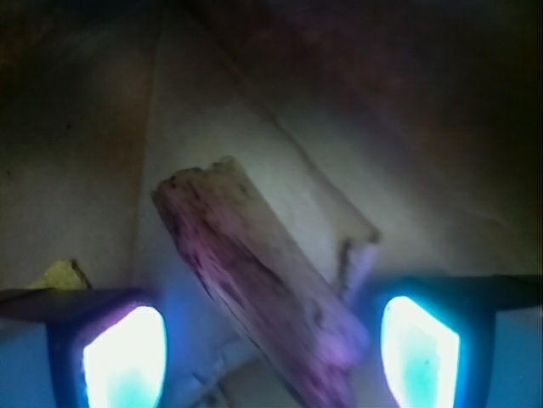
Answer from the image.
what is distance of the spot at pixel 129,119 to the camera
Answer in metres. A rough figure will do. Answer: 0.07 metres.
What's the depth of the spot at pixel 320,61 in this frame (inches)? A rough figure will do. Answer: 3 inches.
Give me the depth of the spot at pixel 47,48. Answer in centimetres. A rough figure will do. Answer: 7 centimetres.
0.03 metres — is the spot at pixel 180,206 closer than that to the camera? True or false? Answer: False.
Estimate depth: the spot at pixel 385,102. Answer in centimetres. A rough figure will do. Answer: 7 centimetres.
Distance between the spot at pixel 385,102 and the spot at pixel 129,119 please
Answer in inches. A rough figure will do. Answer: 3 inches.
